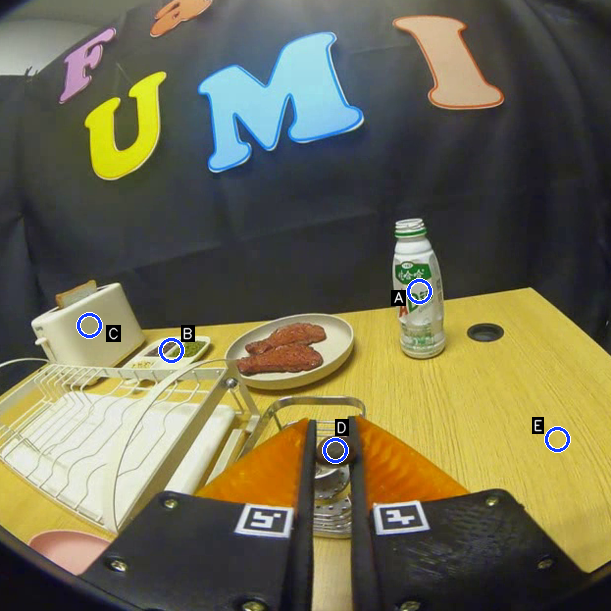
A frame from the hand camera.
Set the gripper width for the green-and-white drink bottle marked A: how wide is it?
0.059 m
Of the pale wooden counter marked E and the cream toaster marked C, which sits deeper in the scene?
the cream toaster
